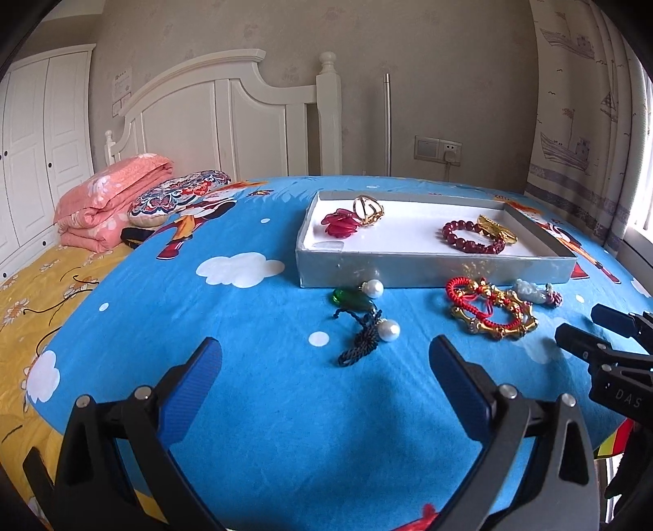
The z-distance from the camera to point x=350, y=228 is 0.260 m.
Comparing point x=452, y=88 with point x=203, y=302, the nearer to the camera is point x=203, y=302.
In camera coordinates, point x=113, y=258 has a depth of 0.638 m.
